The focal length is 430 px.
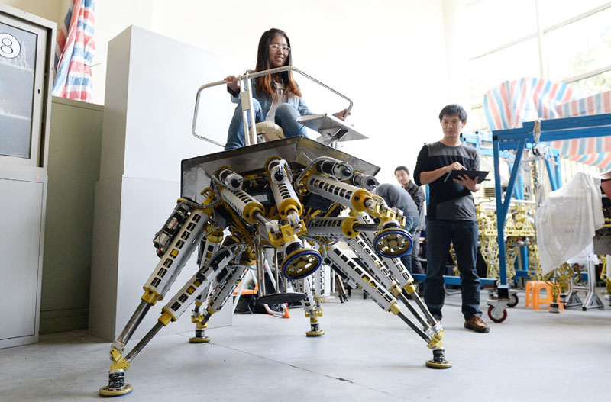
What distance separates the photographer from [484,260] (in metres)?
4.89

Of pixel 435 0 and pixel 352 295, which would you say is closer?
pixel 352 295

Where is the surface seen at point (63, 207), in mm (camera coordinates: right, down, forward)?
(-1640, 46, 2922)

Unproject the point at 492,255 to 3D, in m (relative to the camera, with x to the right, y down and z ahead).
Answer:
(1.97, 0.58, 4.55)

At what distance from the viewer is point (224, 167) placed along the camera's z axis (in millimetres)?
1533

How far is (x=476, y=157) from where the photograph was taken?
3.21 metres

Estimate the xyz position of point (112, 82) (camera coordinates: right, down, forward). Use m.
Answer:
(-1.28, -0.79, 2.88)

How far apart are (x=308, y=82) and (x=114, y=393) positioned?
6004mm

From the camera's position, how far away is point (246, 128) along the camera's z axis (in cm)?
163

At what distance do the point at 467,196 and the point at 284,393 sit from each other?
206cm

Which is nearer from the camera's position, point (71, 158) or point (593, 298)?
point (71, 158)

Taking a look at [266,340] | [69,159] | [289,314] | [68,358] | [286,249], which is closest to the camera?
[286,249]

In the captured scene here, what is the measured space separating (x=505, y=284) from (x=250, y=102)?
2.52 m

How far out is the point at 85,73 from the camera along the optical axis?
3.87m

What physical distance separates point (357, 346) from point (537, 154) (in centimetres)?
252

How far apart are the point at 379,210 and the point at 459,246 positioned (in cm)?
186

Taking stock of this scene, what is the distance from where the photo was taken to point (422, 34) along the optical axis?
938 centimetres

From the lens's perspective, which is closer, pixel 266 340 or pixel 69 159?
pixel 266 340

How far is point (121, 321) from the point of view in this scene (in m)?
2.52

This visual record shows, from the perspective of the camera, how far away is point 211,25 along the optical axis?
5.96 metres

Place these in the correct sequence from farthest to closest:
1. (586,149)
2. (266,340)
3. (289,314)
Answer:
(586,149)
(289,314)
(266,340)

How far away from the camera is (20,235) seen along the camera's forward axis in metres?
2.47

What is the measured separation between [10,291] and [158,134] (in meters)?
1.23
